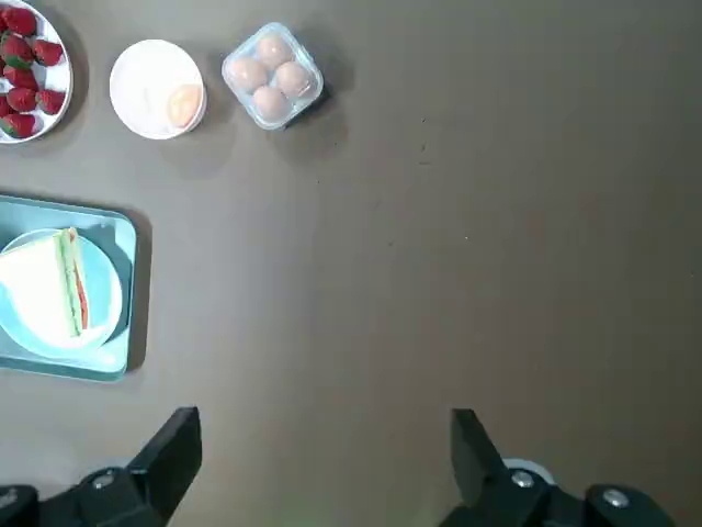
Input: Is the sandwich farther from the left or right edge of the photo?
Output: right
Input: A list of the two items meant to run from right to left was accidentally written left to right. Which item heads that mistaken list, the egg located at [274, 52] or the sandwich?
Output: the sandwich
